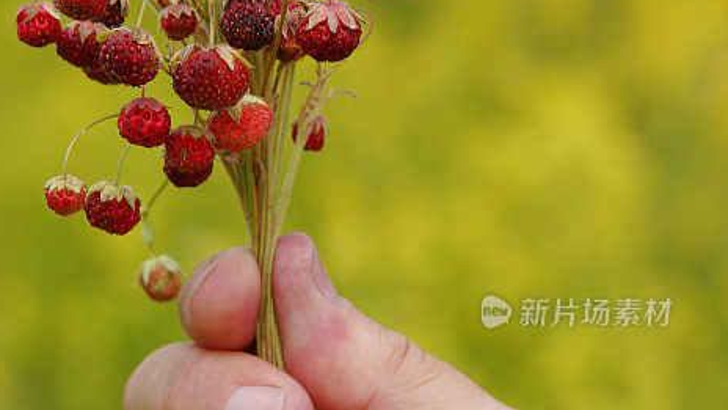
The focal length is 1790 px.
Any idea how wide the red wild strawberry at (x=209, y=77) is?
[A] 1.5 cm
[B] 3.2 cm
A
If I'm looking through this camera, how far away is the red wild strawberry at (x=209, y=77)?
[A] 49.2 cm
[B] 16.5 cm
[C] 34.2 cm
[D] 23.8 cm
C
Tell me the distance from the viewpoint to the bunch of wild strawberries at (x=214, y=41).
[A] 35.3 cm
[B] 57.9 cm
A
